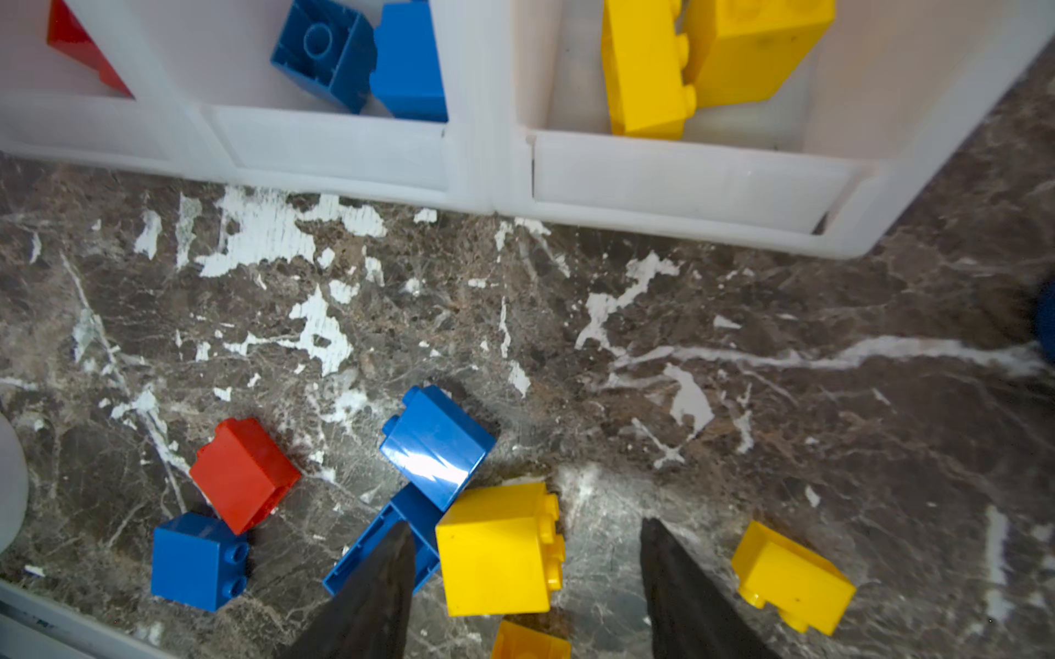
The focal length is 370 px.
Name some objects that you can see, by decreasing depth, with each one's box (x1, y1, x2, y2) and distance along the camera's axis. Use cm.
- blue toy brick: [151, 513, 249, 612]; 17.6 cm
- red toy brick: [190, 418, 301, 535]; 17.1 cm
- blue toy brick: [380, 386, 496, 512]; 15.4 cm
- blue toy brick: [271, 0, 377, 113]; 14.9 cm
- yellow toy brick: [436, 483, 565, 616]; 13.4 cm
- blue toy brick: [370, 2, 448, 122]; 13.3 cm
- yellow toy brick: [732, 521, 856, 635]; 13.1 cm
- yellow toy brick: [602, 0, 696, 139]; 12.0 cm
- yellow toy brick: [684, 0, 835, 108]; 11.5 cm
- white plastic divided bin: [0, 0, 1055, 257]; 10.2 cm

